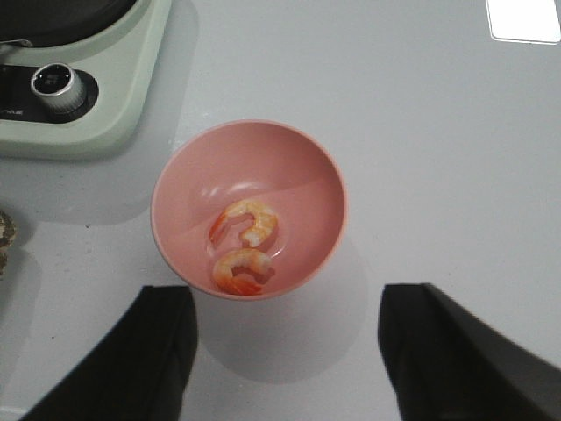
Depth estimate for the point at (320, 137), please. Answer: Roughly 15.4 inches from the viewpoint.
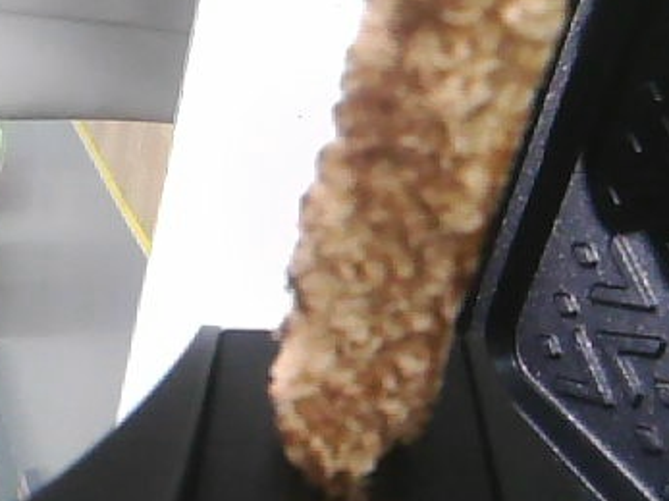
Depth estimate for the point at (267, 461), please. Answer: Roughly 3.6 inches from the viewpoint.
